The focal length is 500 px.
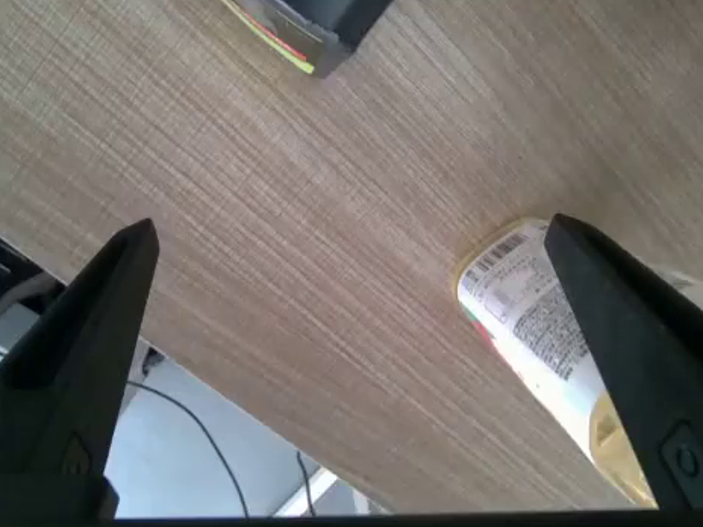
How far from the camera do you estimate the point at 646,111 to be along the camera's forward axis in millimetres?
256

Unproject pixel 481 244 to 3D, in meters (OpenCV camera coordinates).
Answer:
(0.066, -0.010, 0.261)

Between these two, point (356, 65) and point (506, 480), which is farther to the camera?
point (506, 480)

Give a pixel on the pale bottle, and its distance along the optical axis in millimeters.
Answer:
[540, 323], 187 millimeters

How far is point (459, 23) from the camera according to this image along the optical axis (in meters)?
0.231

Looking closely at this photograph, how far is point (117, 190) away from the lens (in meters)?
0.226

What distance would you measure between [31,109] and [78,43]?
0.037 meters

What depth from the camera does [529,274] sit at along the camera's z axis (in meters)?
0.211

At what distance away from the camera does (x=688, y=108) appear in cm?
25.9

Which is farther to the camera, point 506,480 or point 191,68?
point 506,480

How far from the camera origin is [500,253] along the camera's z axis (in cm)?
24.0

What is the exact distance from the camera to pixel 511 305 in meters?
0.204

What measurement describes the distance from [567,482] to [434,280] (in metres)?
0.161

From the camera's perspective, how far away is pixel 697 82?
0.841 ft

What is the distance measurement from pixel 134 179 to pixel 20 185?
53mm

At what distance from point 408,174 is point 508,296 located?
0.253 ft

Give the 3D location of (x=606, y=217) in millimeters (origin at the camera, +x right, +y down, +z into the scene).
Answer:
(132, -24, 268)
